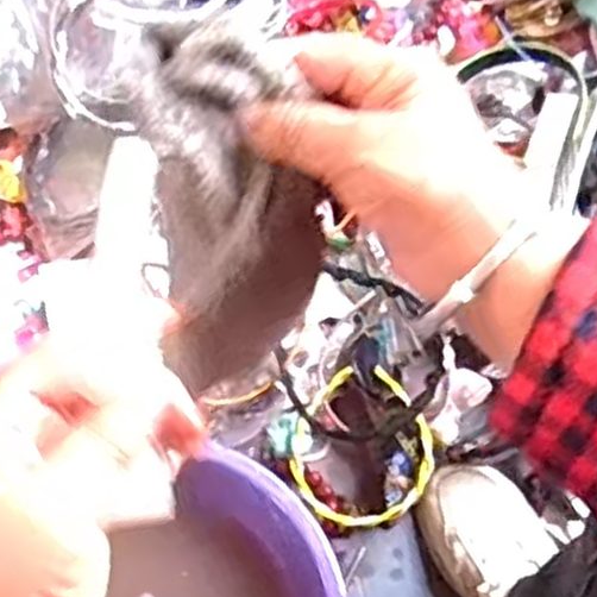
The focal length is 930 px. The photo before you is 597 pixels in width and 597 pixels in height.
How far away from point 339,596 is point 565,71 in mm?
556

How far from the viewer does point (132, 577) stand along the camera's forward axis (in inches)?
28.52

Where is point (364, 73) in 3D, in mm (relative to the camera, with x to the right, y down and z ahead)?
(24, -81, 344)

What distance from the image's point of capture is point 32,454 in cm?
28.8

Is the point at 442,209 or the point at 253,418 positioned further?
the point at 253,418

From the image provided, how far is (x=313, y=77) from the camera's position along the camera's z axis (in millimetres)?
350

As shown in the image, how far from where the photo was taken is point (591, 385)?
0.996ft

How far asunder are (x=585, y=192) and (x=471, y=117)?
1.874 ft

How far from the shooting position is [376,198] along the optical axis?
12.89 inches

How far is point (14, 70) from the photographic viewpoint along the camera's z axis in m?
0.87

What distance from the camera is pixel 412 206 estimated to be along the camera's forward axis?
323mm

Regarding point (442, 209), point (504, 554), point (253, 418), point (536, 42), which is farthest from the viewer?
point (536, 42)

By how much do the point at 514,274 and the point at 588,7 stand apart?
732 mm

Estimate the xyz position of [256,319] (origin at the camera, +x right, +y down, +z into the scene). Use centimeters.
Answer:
(-1.9, 0.9, 40.9)

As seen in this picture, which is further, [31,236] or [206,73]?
[31,236]

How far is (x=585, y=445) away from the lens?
1.041 feet

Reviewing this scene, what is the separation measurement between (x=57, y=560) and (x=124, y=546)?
0.48 meters

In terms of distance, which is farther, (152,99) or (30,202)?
(30,202)

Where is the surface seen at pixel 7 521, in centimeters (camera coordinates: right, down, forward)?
(-8.3, 6.4, 26.1)

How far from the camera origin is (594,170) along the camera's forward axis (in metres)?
0.88

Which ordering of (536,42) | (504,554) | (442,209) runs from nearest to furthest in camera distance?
(442,209), (504,554), (536,42)

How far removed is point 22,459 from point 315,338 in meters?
0.55
